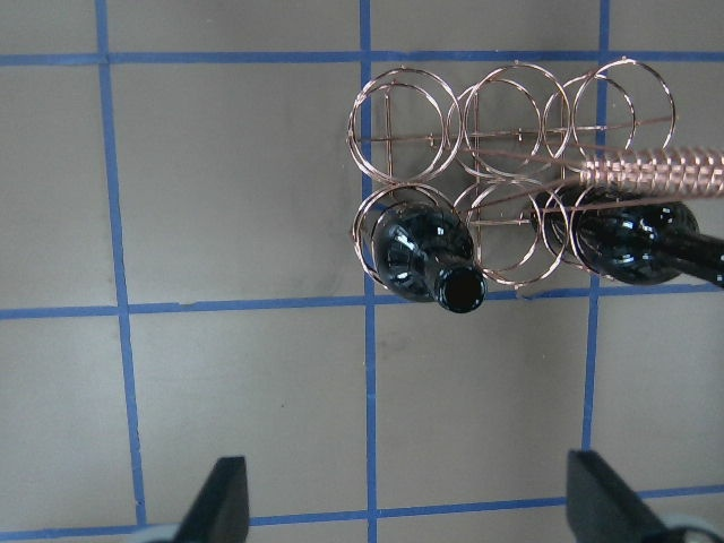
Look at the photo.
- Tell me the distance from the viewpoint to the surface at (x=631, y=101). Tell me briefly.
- The estimated depth of the surface at (x=631, y=101) from the camera is 52.4 centimeters.
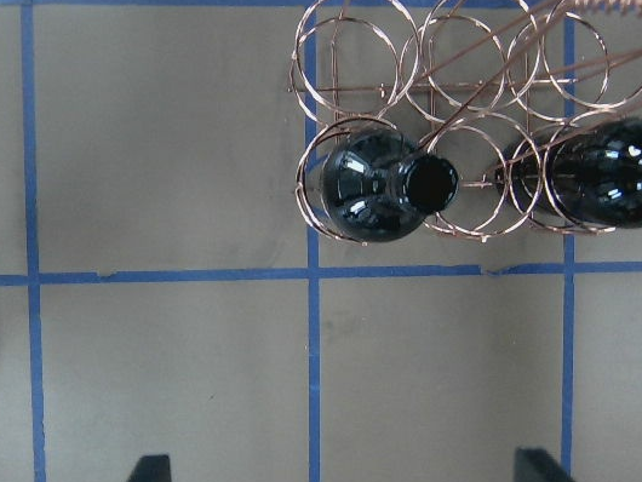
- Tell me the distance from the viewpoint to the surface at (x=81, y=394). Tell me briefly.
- The estimated depth of the surface at (x=81, y=394) from the camera is 48.2 centimeters.
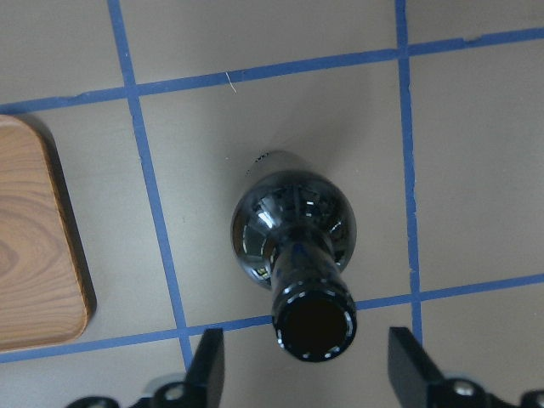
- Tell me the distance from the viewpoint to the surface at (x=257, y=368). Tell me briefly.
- The estimated depth of the surface at (x=257, y=368) from the camera is 41.6 centimeters.
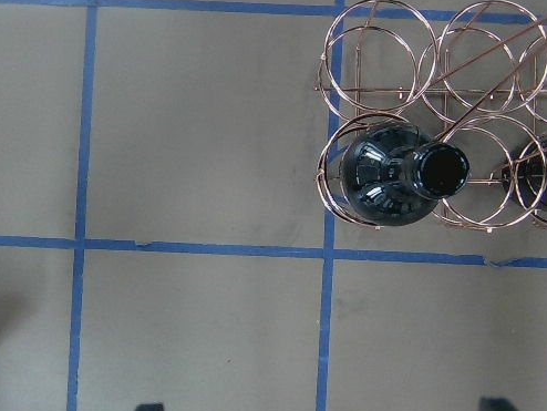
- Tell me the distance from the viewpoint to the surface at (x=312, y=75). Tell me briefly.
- The estimated depth of the surface at (x=312, y=75) from the camera is 50.4 centimeters.
